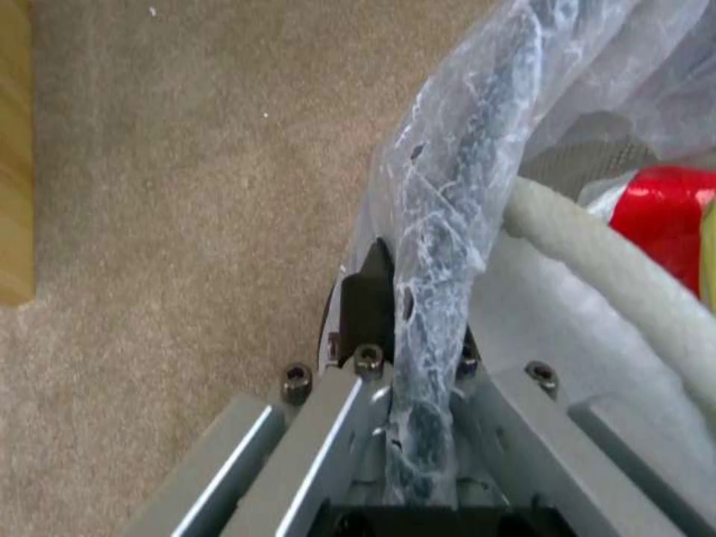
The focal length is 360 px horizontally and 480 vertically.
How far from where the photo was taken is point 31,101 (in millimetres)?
474

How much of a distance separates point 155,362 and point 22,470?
0.137 metres

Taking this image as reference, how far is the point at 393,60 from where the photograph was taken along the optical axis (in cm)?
46.5

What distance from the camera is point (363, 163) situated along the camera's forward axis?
16.64 inches

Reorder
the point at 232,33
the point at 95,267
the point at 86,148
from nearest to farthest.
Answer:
the point at 95,267, the point at 86,148, the point at 232,33

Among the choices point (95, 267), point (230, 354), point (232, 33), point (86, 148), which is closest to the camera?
point (230, 354)

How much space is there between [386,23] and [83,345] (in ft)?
1.504

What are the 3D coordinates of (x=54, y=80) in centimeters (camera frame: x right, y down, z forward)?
(-41.3, -19.2, 48.4)

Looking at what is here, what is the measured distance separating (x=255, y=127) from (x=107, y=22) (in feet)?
0.900

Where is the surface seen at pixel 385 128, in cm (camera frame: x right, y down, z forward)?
(3.2, -12.7, 43.6)

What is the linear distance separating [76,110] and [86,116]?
1.8cm

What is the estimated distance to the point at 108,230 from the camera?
0.411m

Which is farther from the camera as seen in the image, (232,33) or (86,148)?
(232,33)

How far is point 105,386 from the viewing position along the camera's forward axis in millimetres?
359

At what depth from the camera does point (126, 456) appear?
339mm

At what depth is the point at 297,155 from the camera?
0.430 m

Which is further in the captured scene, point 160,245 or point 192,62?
point 192,62

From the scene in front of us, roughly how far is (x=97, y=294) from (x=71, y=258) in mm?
52

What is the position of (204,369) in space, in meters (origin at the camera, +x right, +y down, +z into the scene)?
(-0.154, 0.074, 0.360)

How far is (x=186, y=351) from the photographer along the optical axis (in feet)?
1.201

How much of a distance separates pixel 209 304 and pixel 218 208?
8.7 cm

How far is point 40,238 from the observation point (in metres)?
0.412

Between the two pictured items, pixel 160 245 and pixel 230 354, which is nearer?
pixel 230 354
